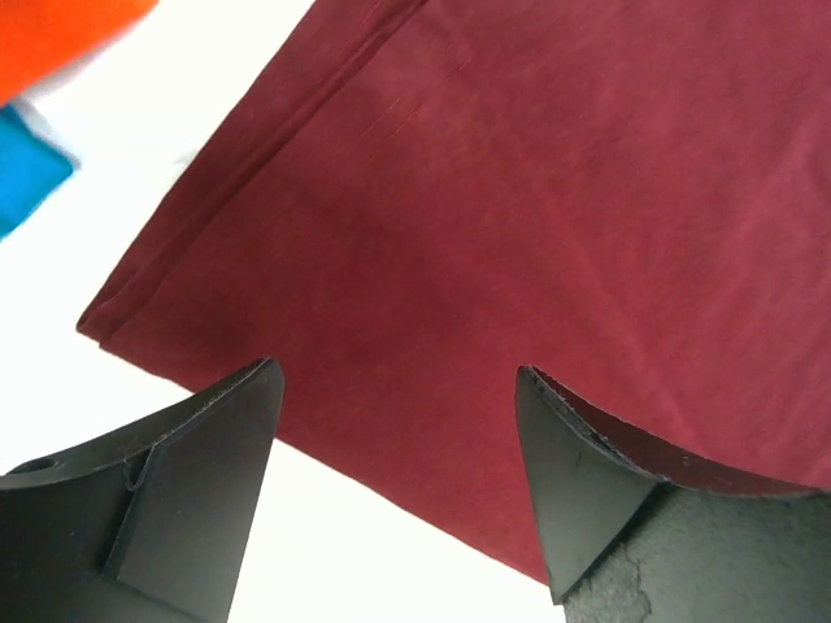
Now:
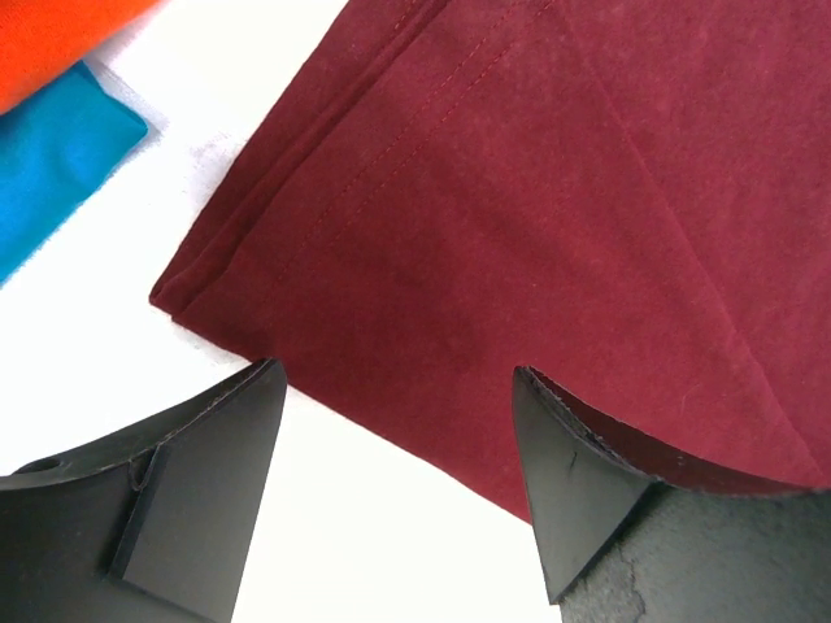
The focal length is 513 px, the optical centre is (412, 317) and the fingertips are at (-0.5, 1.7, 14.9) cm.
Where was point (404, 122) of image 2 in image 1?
[326, 167]
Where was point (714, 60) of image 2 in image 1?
[617, 117]
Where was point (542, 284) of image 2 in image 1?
[461, 315]
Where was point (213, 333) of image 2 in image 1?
[140, 360]
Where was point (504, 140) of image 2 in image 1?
[422, 186]
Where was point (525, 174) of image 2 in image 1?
[443, 217]
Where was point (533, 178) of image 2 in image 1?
[450, 220]
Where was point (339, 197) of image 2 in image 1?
[265, 234]
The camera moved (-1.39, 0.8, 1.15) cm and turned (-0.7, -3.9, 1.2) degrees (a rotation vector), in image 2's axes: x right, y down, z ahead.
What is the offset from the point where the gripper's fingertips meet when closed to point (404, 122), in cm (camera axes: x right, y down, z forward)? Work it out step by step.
Same point in image 1: (326, 167)
Lens distortion: small
Without the rotation = (326, 167) rotated by (0.7, 3.9, -1.2) degrees = (358, 163)
Parallax in x = 358 − 404 = -46 px
Pixels from centre = 358 − 412 = -54 px
Depth = (focal length × move right − pixels from centre × move ahead) / parallax = (513 × (-1.39) − (-54) × 1.15) / (-46) = (-713.07 − (-62.1)) / (-46) = -650.97 / (-46) = 14.2 cm
Right of the camera = (x − centre x) × depth / focal length = (404 − 412) × 14.2 / 513 = -0.2 cm
Down from the camera = (y − centre y) × depth / focal length = (122 − 317) × 14.2 / 513 = -5.4 cm
From the fingertips = (right, down, depth) − fingertips = (-0.2, -5.4, 14.2) − (-0.5, 1.7, 14.9) = (0.3, -7.1, -0.7) cm
Would the fingertips close on that exact spot? no
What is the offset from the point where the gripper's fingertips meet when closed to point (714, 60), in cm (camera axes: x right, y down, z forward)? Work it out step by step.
Same point in image 1: (617, 117)
Lens distortion: small
Without the rotation = (617, 117) rotated by (0.7, 3.9, -1.2) degrees = (655, 99)
Parallax in x = 655 − 714 = -59 px
Pixels from centre = 655 − 412 = 243 px
Depth = (focal length × move right − pixels from centre × move ahead) / parallax = (513 × (-1.39) − 243 × 1.15) / (-59) = (-713.07 − 279.45) / (-59) = -992.52 / (-59) = 16.8 cm
Right of the camera ≈ 10.1 cm
Down from the camera ≈ -8.6 cm
From the fingertips = (right, down, depth) − fingertips = (10.1, -8.6, 16.8) − (-0.5, 1.7, 14.9) = (10.6, -10.3, 1.9) cm
Would the fingertips close on that exact spot? no
